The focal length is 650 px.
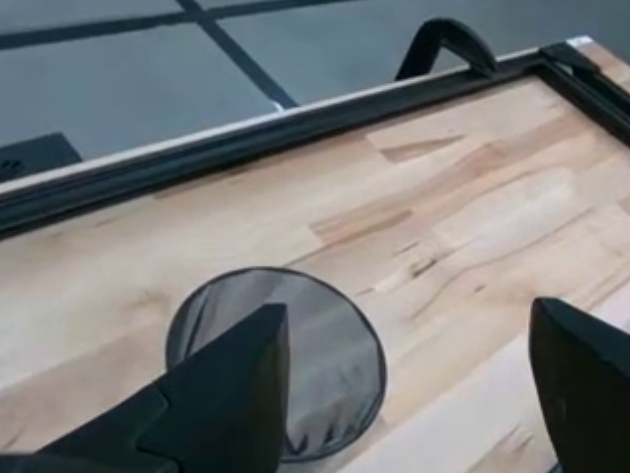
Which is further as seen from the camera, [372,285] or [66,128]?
[66,128]

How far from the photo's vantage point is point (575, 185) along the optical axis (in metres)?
0.613

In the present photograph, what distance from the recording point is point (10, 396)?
341 mm

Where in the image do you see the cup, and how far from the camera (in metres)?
[328,358], 0.302 metres

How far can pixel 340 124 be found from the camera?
56.1 cm

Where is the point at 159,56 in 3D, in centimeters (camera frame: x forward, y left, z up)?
(208.7, 49.7, 58.1)

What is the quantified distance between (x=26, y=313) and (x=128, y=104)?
161.4 centimetres

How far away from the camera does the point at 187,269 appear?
425 millimetres

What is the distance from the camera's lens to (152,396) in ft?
0.240

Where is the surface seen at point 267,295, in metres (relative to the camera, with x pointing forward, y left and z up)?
(0.298, 0.021, -0.027)

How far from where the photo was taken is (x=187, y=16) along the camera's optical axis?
2.312m

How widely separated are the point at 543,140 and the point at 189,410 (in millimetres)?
648

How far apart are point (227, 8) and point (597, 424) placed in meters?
2.525

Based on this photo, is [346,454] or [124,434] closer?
[124,434]

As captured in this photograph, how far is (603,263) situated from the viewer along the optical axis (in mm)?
544

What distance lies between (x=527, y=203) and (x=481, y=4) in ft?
9.404

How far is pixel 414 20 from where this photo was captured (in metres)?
2.798

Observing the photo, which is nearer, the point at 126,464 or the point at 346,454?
the point at 126,464
